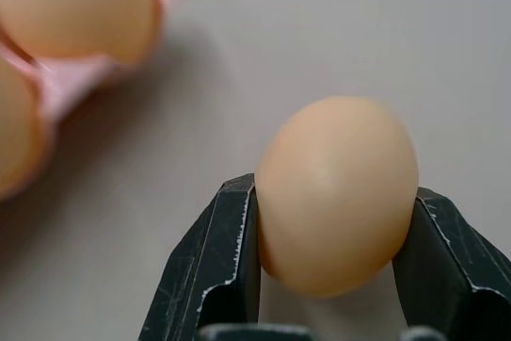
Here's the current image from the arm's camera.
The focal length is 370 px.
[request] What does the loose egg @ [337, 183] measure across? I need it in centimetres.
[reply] 3.4 cm
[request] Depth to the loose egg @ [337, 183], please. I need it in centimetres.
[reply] 7.3 cm
